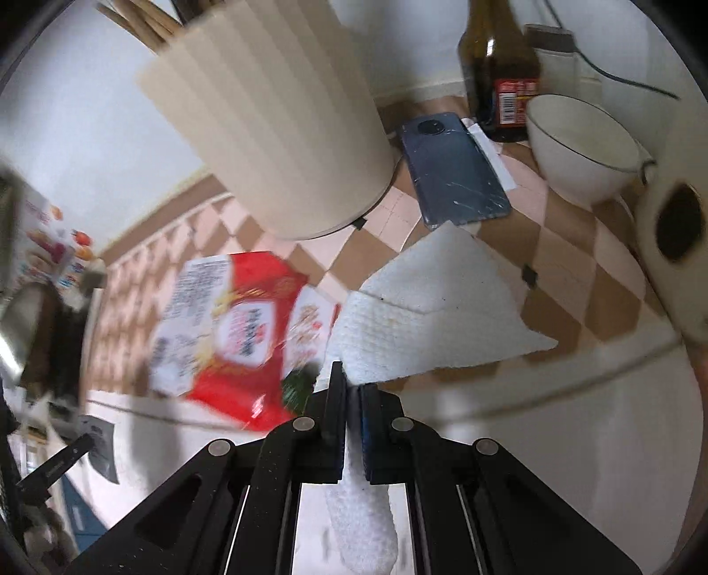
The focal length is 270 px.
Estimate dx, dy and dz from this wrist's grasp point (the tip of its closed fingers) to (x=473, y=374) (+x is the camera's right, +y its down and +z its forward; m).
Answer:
(0.072, 0.009, 0.022)

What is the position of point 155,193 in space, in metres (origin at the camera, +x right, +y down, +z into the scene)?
(-0.327, -0.177, 0.339)

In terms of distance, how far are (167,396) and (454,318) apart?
0.28 meters

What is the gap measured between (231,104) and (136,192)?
0.36 metres

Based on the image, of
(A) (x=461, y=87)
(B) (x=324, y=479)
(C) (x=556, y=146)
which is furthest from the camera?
(A) (x=461, y=87)

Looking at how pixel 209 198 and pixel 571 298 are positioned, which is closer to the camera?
pixel 571 298

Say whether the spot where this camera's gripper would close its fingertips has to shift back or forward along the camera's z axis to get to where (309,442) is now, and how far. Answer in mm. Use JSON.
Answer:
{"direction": "back", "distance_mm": 61}

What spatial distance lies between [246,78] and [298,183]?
9.1 centimetres

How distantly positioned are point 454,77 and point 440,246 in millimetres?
258

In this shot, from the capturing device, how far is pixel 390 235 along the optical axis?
0.21m

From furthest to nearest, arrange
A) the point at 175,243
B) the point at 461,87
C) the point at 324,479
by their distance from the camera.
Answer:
the point at 175,243 → the point at 461,87 → the point at 324,479

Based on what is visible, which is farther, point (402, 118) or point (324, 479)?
point (402, 118)

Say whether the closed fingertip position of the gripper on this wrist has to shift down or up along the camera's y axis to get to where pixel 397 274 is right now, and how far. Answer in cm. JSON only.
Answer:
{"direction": "up", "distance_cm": 5.0}

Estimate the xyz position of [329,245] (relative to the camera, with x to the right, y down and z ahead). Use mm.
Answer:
(-20, -47, 232)

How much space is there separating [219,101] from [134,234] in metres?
0.44

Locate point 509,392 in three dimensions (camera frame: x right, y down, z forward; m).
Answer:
(0.095, 0.056, 0.138)

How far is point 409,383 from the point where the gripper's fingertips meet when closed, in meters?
0.05

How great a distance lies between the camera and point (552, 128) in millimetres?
137

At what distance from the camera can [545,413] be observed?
12.3cm

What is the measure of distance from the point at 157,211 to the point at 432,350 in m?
0.48

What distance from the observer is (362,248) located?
8.59 inches

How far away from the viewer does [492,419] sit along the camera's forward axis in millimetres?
135

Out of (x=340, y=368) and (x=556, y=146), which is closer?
(x=340, y=368)

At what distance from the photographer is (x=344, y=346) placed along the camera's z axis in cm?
12.0

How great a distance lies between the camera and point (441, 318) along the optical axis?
121 millimetres

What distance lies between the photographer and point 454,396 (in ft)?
0.49

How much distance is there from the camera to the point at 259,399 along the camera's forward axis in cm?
18.8
